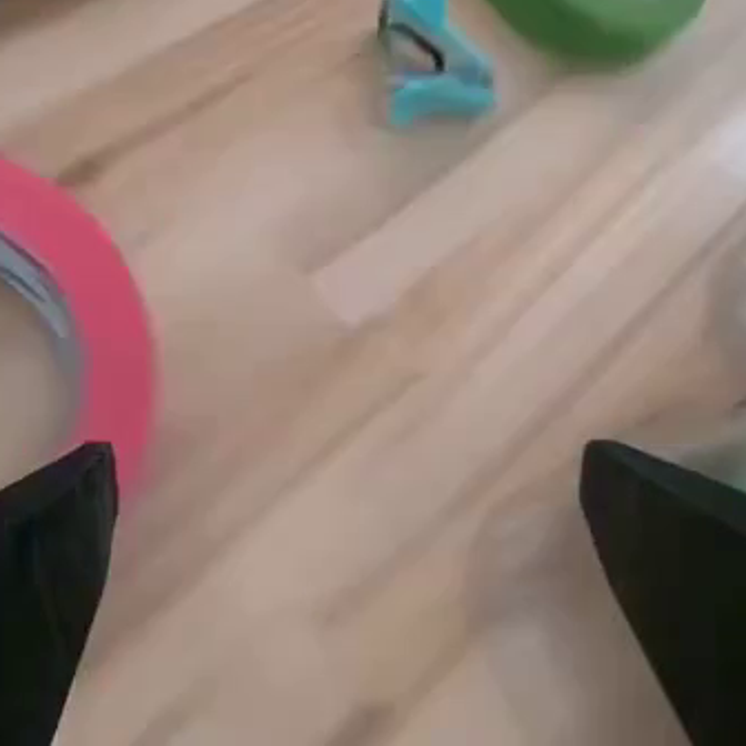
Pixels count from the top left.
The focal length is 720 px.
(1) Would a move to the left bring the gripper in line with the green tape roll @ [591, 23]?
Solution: no
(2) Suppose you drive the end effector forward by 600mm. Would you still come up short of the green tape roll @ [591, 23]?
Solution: no
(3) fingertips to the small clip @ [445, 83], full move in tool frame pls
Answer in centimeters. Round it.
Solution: right by 4cm, up by 6cm, forward by 18cm
